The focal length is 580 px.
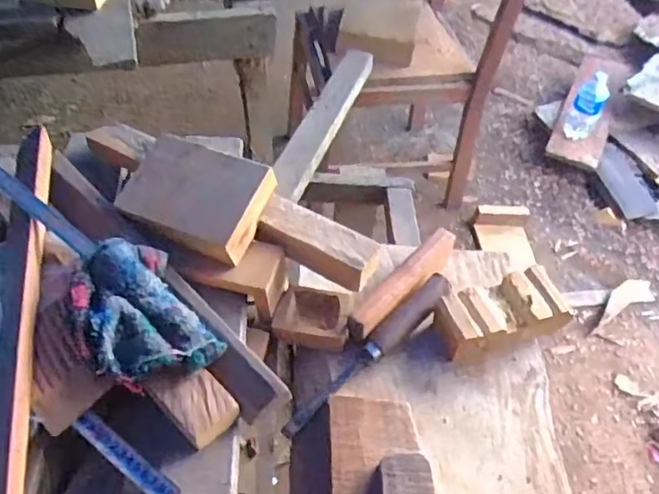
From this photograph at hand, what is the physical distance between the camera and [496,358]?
0.68 meters

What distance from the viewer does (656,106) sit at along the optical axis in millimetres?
2081

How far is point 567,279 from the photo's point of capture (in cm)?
168.2

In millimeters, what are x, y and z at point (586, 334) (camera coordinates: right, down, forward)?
(677, 230, 1537)

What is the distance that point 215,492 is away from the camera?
51.1 cm

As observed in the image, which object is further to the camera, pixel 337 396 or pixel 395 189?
pixel 395 189

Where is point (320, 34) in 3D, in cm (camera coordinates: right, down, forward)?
(-2.7, -60.2, 165.0)

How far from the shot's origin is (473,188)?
1.87m

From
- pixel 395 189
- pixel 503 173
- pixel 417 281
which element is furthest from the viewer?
pixel 503 173

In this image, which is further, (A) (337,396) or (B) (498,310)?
(B) (498,310)

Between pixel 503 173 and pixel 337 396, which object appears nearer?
pixel 337 396

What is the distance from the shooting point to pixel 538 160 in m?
2.06

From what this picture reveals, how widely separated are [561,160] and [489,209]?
44.1 cm

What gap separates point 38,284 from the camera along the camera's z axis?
556mm

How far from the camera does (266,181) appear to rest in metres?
0.64

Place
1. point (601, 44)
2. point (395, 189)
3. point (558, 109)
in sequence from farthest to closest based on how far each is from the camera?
point (601, 44), point (558, 109), point (395, 189)

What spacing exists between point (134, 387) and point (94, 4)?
782mm

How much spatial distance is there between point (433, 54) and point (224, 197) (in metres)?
1.08

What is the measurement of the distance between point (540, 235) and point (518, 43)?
47.32 inches

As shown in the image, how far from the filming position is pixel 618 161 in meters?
1.98

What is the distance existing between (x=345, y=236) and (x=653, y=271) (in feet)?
4.64

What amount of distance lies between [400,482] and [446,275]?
290 millimetres

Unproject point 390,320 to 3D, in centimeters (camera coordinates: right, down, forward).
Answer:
(7.0, 8.3, 66.5)
